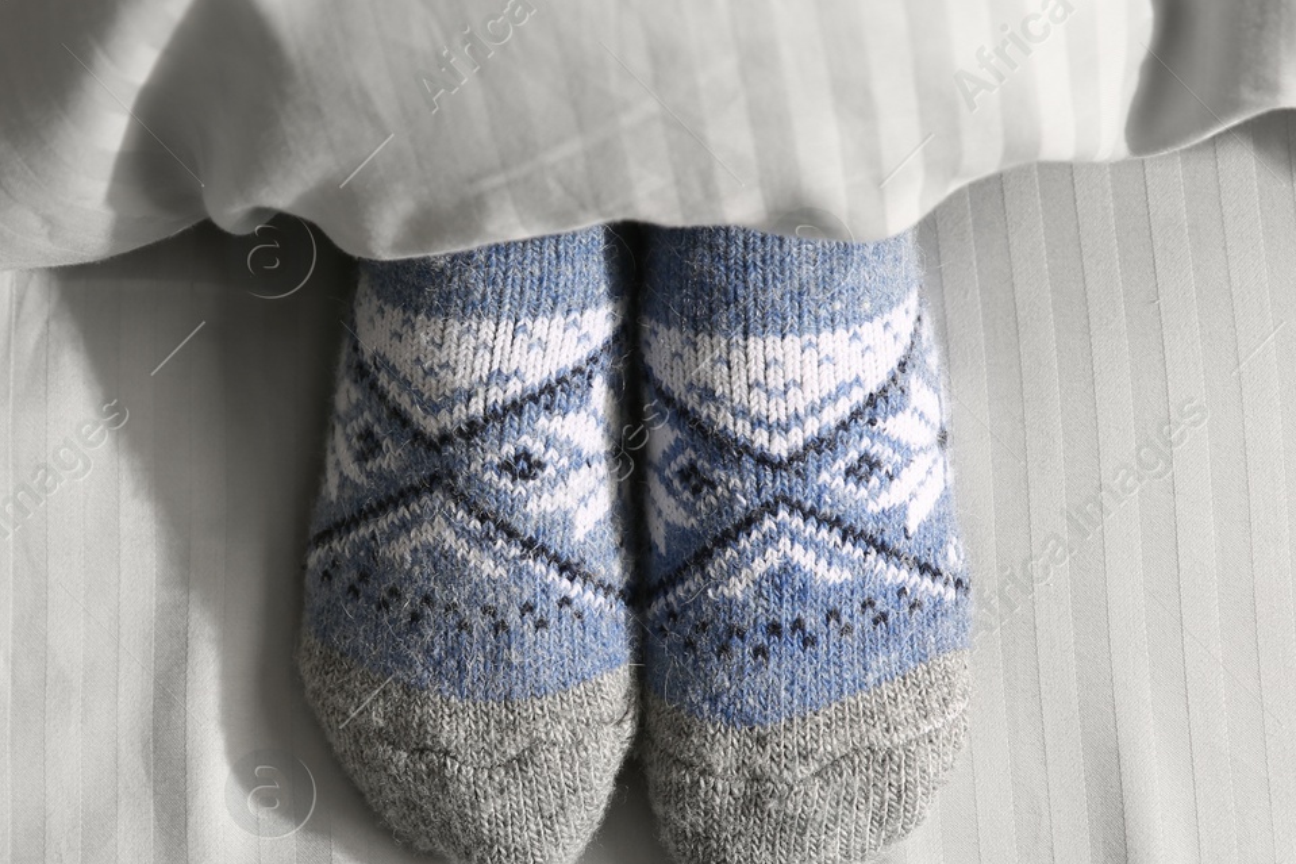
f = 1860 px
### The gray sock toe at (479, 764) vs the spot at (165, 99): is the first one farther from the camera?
yep

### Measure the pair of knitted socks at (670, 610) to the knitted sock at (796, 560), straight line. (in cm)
4 centimetres

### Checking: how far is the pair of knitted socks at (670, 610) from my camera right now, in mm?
526 millimetres

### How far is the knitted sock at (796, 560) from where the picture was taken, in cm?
51 centimetres

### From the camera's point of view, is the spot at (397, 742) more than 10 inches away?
yep

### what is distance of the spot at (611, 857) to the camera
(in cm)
55 centimetres

